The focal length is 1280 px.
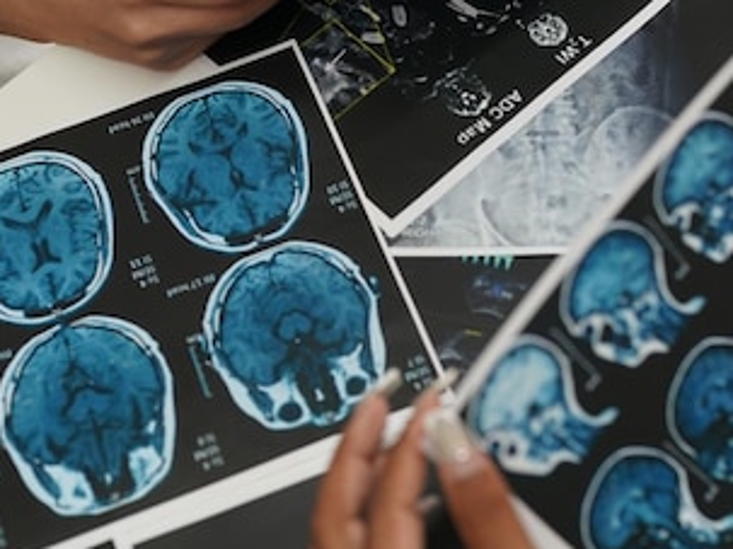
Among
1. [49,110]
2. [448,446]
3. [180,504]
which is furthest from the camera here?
[49,110]

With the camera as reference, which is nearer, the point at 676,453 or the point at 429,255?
the point at 676,453

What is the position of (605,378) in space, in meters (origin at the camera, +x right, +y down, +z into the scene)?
(0.10, 0.04, 0.54)

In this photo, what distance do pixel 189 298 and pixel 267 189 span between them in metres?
0.08

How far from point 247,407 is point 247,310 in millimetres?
55

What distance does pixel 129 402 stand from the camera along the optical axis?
68 centimetres

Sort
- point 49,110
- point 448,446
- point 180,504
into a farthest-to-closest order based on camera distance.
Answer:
point 49,110
point 180,504
point 448,446

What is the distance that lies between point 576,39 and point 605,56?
0.02m

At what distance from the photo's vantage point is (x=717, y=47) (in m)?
0.75

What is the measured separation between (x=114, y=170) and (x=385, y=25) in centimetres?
18

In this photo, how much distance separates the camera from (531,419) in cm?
52

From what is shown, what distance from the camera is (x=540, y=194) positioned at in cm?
72

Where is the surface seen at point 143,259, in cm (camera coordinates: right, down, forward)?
(-12, -1, 72)

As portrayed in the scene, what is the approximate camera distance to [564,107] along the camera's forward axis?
740mm

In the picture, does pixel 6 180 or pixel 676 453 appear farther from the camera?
pixel 6 180

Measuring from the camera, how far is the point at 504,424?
20.5 inches

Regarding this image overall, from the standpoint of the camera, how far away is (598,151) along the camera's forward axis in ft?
2.38

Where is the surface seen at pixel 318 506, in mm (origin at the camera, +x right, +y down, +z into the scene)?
(-21, 103, 571)

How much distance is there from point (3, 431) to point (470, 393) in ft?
0.94

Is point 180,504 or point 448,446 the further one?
point 180,504

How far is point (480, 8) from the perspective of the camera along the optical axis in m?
0.78

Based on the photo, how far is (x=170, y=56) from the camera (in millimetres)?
774

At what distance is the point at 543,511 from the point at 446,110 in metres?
0.29
